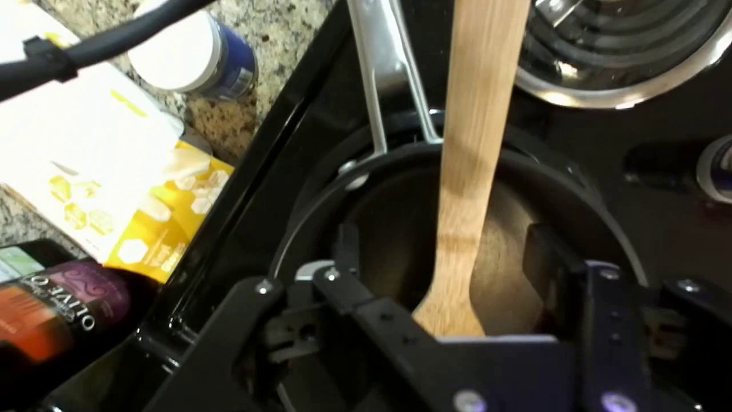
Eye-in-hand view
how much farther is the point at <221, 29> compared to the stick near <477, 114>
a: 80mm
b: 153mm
b
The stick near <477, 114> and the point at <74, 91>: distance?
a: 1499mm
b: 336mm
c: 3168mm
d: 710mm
b
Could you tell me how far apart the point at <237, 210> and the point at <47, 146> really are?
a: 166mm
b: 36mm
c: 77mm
a
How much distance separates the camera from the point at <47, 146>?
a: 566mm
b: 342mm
b
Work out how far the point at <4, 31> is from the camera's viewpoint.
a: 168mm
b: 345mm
b
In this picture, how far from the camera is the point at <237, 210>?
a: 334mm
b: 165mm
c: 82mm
a
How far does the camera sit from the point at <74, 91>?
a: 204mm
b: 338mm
b
